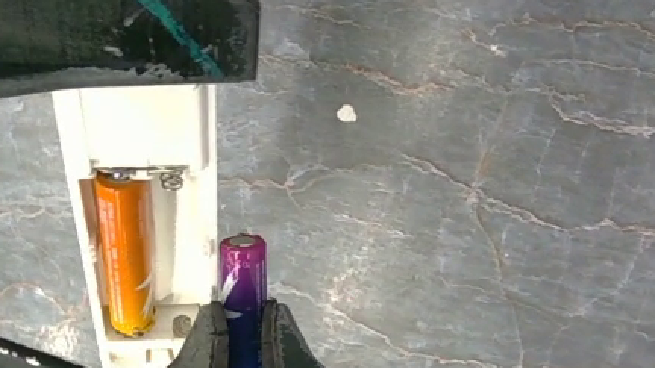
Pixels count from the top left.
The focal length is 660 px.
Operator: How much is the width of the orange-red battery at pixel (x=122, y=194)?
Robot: 1.0 cm.
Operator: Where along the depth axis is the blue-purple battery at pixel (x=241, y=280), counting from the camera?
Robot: 13.6 cm.
